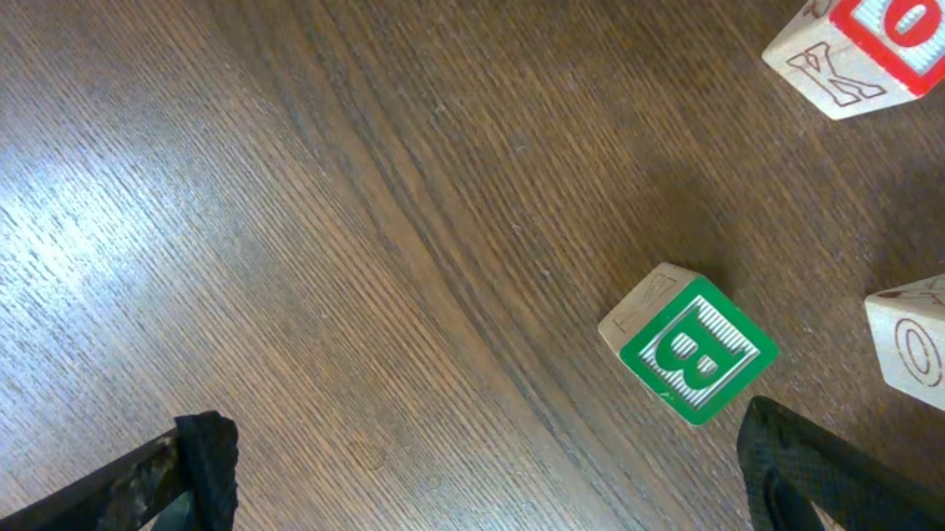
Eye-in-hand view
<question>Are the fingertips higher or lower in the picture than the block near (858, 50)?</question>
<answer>In the picture, the fingertips appear lower than the block near (858, 50).</answer>
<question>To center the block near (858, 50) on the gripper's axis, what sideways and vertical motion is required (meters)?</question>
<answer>You'd move 0.094 m to the right and 0.069 m up.</answer>
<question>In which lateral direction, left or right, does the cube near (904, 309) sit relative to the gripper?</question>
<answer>Right, that's it.</answer>
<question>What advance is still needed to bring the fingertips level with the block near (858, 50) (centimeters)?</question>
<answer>5.6 cm.</answer>
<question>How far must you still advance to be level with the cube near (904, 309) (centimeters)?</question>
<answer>Approx. 4.4 cm.</answer>
